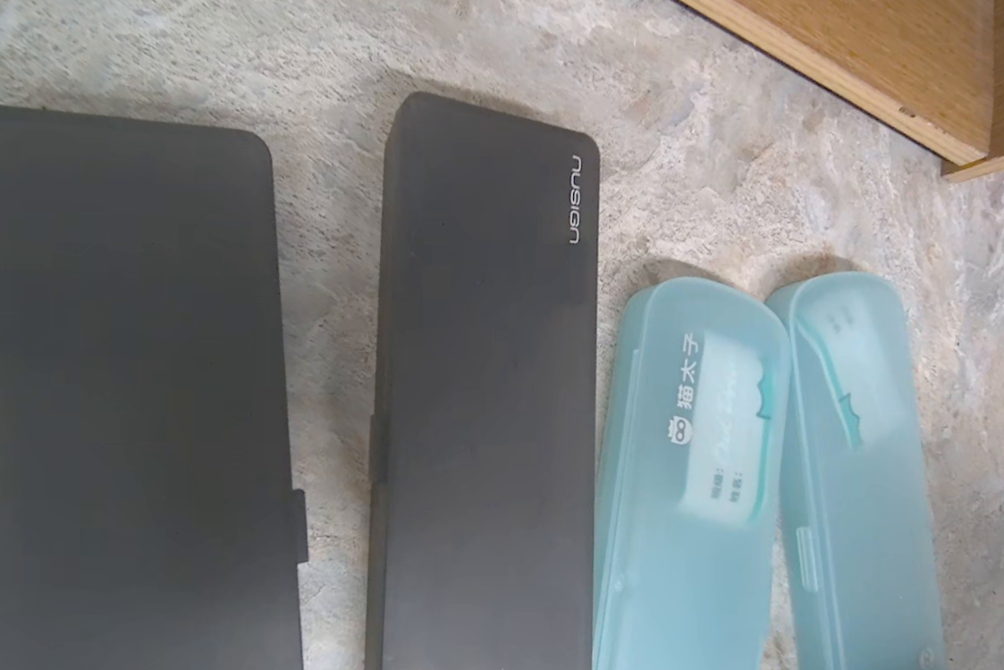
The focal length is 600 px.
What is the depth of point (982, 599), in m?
0.311
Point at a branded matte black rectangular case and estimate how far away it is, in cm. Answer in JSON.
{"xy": [486, 317], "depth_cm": 18.1}
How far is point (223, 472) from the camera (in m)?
0.149
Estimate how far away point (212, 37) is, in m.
0.174
